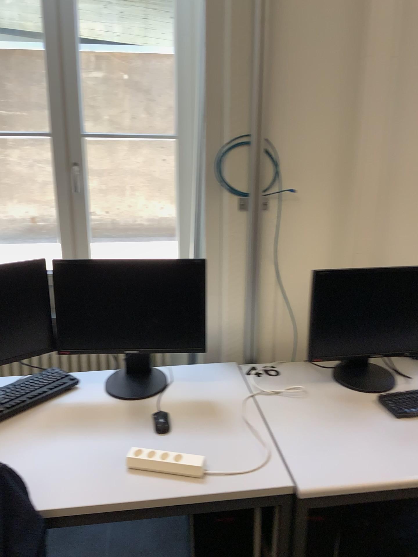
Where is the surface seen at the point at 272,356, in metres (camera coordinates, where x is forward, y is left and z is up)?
(2.16, -0.30, -0.39)

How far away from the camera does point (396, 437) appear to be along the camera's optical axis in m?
1.50

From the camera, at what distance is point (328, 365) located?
78.8 inches

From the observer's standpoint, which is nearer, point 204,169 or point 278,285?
point 204,169

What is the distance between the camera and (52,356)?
6.78ft

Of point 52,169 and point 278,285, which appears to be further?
point 52,169

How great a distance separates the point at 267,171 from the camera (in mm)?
1940

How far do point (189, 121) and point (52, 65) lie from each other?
0.70 m

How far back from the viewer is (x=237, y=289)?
80.7 inches

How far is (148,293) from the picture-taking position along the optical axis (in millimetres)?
1711

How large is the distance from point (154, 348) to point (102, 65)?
3.11 metres

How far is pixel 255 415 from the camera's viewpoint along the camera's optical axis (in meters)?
1.62

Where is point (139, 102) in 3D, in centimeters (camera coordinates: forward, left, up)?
(410, 61, 151)

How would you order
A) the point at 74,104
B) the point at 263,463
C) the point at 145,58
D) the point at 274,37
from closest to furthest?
the point at 263,463, the point at 274,37, the point at 74,104, the point at 145,58

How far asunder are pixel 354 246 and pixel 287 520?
1.20 meters

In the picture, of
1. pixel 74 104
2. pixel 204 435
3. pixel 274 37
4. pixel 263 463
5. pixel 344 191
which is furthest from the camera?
pixel 74 104

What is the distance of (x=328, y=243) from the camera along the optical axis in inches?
81.9

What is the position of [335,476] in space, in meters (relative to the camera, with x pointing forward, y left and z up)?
(1.32, -0.36, -0.58)

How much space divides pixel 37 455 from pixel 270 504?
710 mm

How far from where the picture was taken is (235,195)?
1951 mm

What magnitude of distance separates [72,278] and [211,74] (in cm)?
98

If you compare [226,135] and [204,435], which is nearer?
[204,435]

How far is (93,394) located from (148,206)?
2.73m
